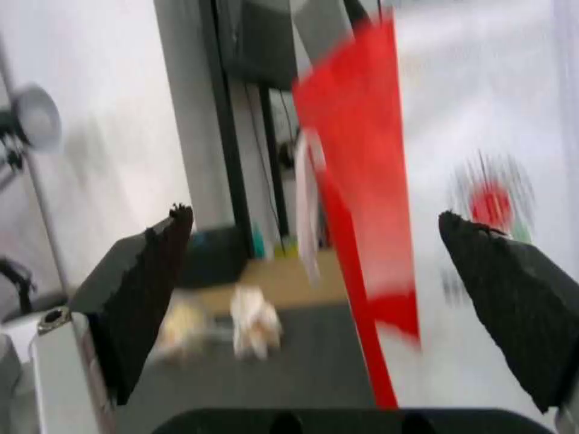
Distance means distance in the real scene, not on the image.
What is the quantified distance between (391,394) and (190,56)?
943 mm

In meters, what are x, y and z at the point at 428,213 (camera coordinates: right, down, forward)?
(0.087, -0.002, 0.186)

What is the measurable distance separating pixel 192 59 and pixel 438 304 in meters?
0.952

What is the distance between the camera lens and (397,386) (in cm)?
22.0

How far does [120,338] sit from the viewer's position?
0.256 feet

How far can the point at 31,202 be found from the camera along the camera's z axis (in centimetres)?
93.1

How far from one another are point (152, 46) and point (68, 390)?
904 millimetres

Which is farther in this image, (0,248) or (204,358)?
(0,248)

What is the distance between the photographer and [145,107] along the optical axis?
843 mm

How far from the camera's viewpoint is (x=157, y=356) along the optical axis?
0.495 meters

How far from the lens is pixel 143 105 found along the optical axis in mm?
843

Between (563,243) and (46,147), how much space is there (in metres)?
1.002

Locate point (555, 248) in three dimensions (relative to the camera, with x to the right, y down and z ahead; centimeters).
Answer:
(14.6, 1.3, 16.1)

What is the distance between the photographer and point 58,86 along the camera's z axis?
88.8 cm

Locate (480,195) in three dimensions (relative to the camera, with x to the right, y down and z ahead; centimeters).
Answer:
(11.2, -0.9, 17.2)

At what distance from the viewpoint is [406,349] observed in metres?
0.210

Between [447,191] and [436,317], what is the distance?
62mm

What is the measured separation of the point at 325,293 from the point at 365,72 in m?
0.448

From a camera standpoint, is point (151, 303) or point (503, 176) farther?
point (503, 176)

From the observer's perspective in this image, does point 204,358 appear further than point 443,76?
Yes

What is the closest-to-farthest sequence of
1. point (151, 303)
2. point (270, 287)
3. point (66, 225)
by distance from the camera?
point (151, 303) → point (270, 287) → point (66, 225)

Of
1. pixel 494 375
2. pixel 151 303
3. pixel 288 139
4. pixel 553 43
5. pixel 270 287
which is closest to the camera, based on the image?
pixel 151 303

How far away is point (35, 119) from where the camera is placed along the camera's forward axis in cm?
73.1
